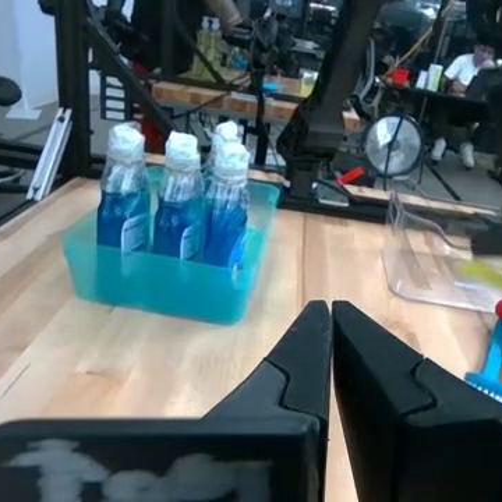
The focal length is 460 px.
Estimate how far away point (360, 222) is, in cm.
74.3
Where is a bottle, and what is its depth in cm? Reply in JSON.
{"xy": [179, 234], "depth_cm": 41.3}
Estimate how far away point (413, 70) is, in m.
3.894
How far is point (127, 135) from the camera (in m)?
0.390
